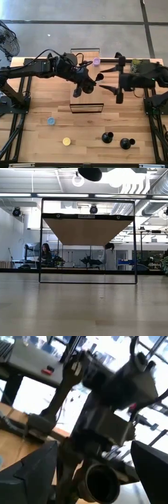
- What forward distance along the tool axis separates the fingertips from the held holder at (97, 483) (cm)? Round it.
- 7 cm
- Using the camera on my hand, how far up or down is the held holder at (97, 483) from where I point (cm)? Round it.
- down 10 cm
